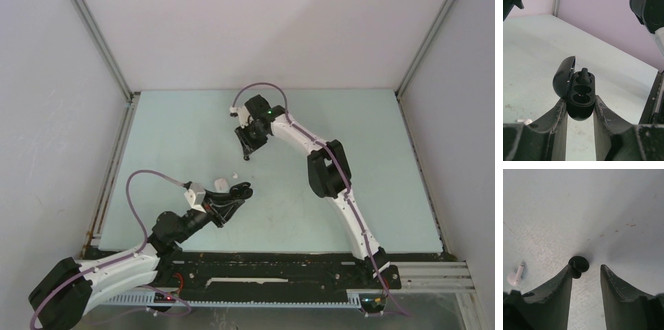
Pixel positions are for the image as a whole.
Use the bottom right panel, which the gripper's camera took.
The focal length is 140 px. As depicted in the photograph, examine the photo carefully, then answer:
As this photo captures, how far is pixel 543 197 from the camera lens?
0.150m

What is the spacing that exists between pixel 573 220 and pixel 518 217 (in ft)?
0.215

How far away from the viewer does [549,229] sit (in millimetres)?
160

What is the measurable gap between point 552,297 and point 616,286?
0.039 m

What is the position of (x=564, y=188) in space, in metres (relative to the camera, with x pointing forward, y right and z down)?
(0.141, -0.019, -0.060)

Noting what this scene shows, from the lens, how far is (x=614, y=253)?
151 millimetres

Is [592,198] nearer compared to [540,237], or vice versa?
[592,198]

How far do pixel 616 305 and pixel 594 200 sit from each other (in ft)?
0.331

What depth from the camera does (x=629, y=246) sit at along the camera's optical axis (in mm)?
145

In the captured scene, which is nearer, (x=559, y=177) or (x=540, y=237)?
(x=559, y=177)

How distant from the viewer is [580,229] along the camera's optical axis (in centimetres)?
15.2

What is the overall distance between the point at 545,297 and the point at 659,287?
0.130m

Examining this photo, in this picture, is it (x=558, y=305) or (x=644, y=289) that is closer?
(x=558, y=305)

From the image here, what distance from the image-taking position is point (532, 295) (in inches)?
2.87

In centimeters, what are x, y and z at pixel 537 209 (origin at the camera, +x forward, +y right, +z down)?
(15.6, -5.0, -4.3)

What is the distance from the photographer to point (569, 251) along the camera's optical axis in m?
0.163

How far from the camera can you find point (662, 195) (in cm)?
12.3

